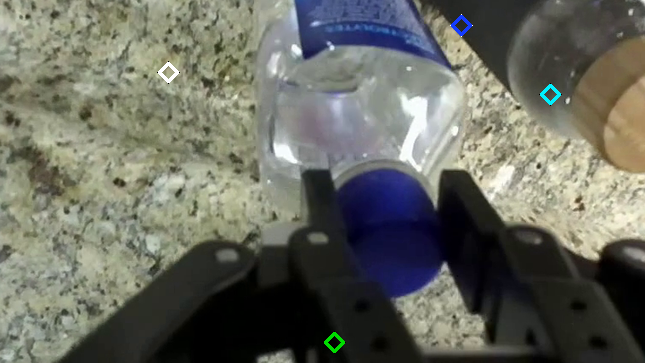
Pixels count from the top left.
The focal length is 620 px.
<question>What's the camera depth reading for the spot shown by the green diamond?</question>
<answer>~0.092 metres</answer>
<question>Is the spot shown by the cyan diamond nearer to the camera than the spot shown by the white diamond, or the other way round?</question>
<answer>the spot shown by the cyan diamond</answer>
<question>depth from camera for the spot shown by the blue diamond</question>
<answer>~0.352 metres</answer>
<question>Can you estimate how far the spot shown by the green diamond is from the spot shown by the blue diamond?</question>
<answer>~0.293 metres</answer>
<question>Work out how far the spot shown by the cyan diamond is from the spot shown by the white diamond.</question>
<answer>~0.274 metres</answer>
